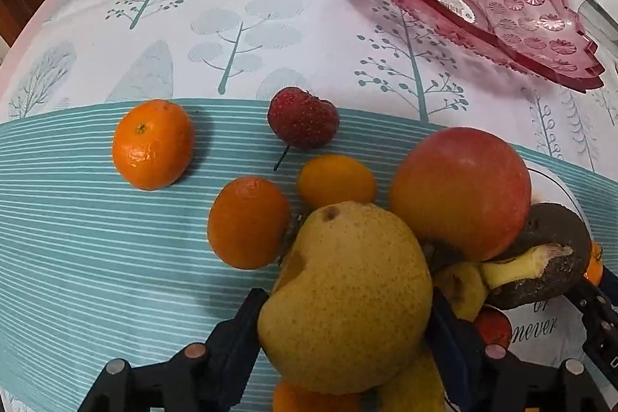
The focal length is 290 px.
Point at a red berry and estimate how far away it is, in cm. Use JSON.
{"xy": [302, 117], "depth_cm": 12.8}
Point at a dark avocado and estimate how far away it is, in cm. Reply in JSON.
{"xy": [555, 264], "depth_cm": 11.4}
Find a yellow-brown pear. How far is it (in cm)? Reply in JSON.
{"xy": [347, 297], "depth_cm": 8.1}
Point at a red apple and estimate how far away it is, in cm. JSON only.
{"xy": [461, 192], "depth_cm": 10.4}
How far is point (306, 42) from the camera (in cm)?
17.0
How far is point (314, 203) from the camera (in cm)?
12.9
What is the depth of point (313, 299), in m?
0.08
